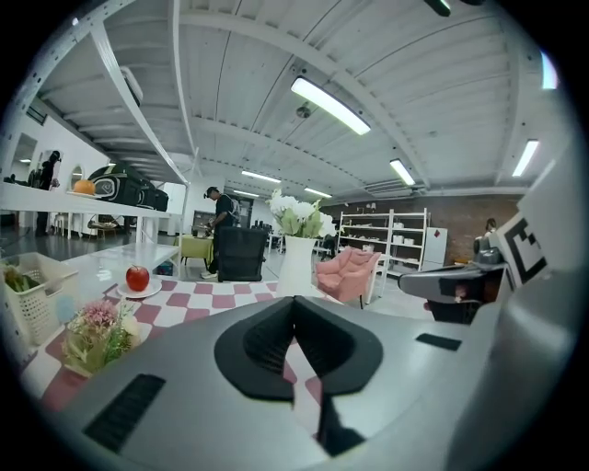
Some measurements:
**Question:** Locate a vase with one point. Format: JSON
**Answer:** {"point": [296, 268]}

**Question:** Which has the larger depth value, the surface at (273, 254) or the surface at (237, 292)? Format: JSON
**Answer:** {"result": "surface at (273, 254)"}

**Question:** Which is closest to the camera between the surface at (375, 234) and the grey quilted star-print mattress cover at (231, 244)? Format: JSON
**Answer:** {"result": null}

